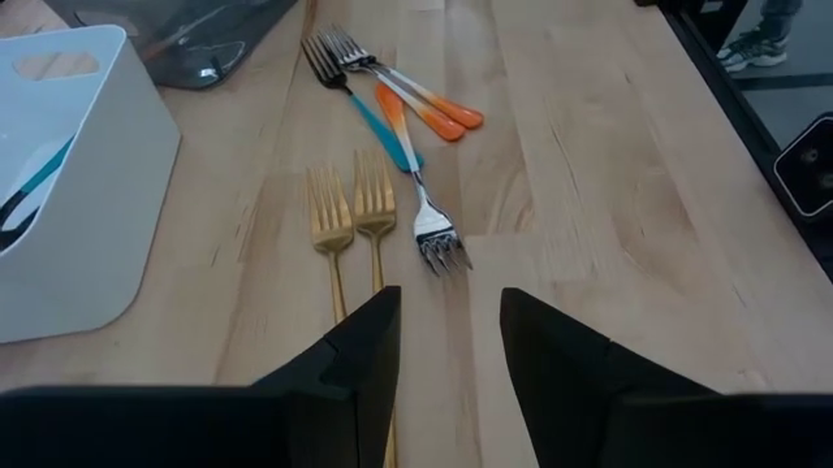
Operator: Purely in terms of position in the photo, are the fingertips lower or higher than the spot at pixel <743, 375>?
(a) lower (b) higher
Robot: (b)
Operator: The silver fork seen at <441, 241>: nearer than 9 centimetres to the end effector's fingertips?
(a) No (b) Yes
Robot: (a)
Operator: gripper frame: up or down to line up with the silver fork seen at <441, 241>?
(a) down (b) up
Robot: (a)
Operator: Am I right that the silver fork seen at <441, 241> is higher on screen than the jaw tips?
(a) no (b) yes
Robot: (b)
